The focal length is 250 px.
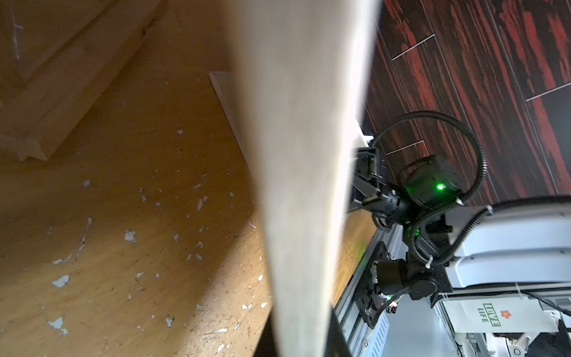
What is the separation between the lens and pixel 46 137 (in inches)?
7.97

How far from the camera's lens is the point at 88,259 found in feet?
0.668

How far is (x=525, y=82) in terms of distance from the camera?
52.0cm

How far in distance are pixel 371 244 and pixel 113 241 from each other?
510mm

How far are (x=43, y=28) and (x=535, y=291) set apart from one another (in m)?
0.962

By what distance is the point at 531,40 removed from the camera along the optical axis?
49.4 centimetres

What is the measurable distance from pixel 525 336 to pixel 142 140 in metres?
1.305

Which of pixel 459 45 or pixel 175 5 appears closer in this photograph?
pixel 175 5

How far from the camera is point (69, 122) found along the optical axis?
0.708ft

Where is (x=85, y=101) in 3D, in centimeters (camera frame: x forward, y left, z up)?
(22.8, 17.8, 6.5)

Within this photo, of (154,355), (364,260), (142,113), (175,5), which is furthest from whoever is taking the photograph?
(364,260)

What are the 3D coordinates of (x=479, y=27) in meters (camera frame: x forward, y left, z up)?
(0.532, -0.440, 0.320)

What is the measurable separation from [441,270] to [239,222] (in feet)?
1.114

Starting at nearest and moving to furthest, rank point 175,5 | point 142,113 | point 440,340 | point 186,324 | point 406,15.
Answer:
point 186,324 → point 142,113 → point 175,5 → point 406,15 → point 440,340

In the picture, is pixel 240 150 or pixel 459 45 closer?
pixel 240 150

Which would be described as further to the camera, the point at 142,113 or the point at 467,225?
the point at 467,225

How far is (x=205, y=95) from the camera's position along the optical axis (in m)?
0.334

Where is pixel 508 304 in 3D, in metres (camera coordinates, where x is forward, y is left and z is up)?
(0.646, -0.591, -0.311)

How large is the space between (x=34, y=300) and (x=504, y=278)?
54.7 centimetres

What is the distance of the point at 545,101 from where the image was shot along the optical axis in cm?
51.2

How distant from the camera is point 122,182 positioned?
23.4 cm

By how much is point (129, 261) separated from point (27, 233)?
0.068 metres

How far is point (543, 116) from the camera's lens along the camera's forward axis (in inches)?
20.56
